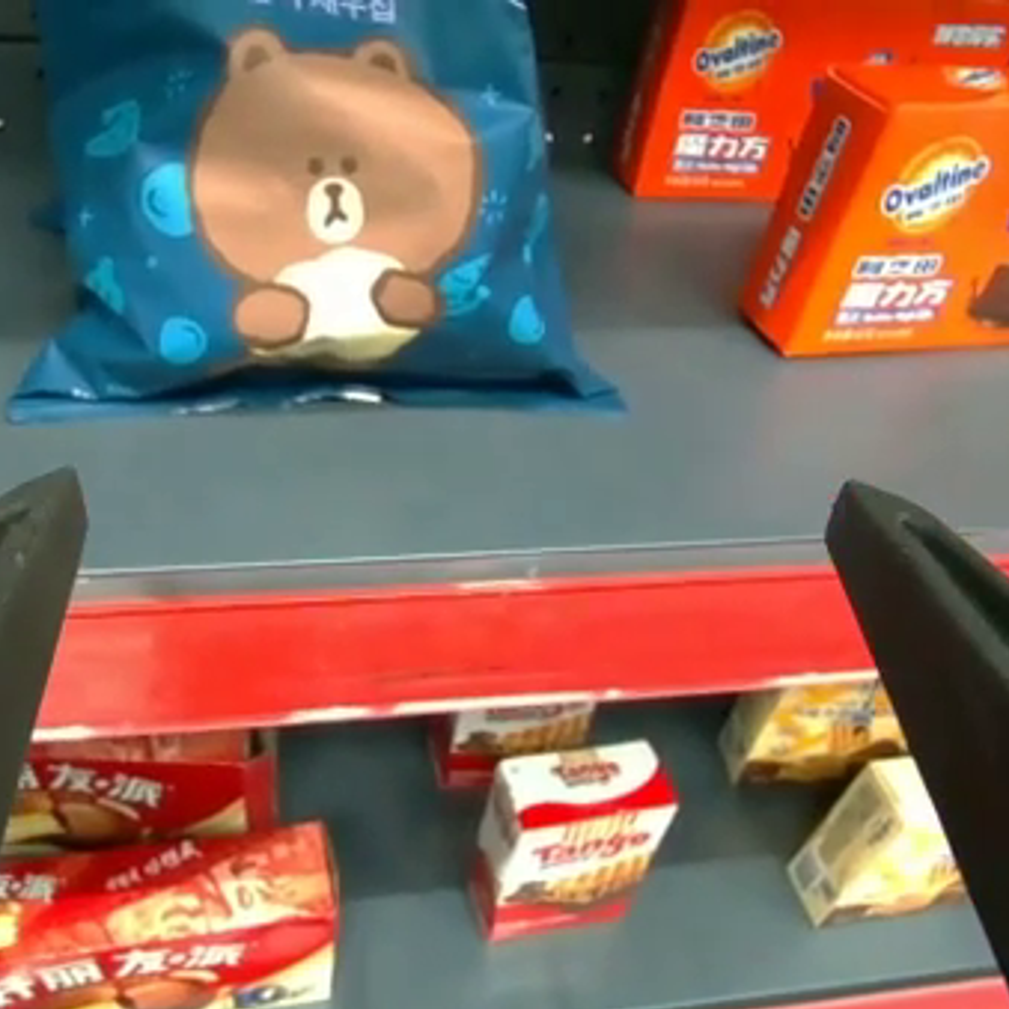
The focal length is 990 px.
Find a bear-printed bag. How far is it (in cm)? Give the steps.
Pixel: (302, 206)
Edges: (58, 211), (552, 211)
Apparent span = 552 - 58 = 494 px
Actual span ≈ 16.3 cm
Depth = focal length * actual span / apparent span = 990 * 16.3 / 494 = 32.7 cm
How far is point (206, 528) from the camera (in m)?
0.306
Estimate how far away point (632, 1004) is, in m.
0.624
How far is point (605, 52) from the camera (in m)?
0.507
